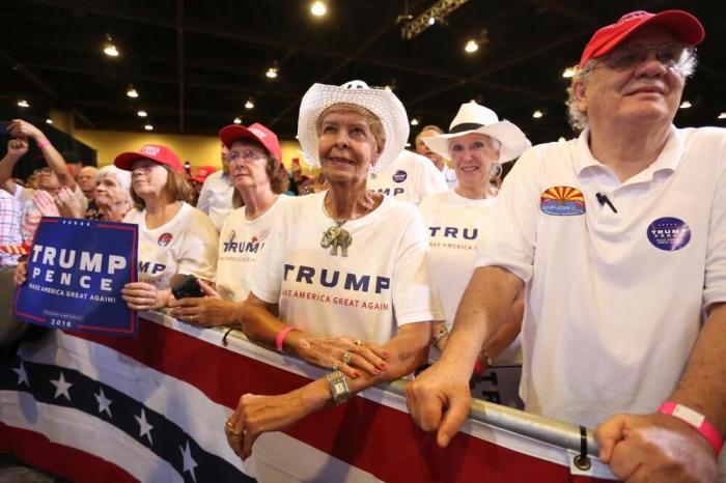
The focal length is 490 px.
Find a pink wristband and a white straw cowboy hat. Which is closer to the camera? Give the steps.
Pink wristband: pixel (694, 422), depth ≈ 57.4 cm
White straw cowboy hat: pixel (358, 98), depth ≈ 107.1 cm
Compare the depths: 57.4 < 107.1
Answer: pink wristband
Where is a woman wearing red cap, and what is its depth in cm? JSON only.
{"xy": [242, 224], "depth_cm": 145.4}
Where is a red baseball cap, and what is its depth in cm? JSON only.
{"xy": [638, 22], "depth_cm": 76.9}
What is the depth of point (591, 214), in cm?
80.2
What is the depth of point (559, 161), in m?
0.865
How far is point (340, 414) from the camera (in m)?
0.812
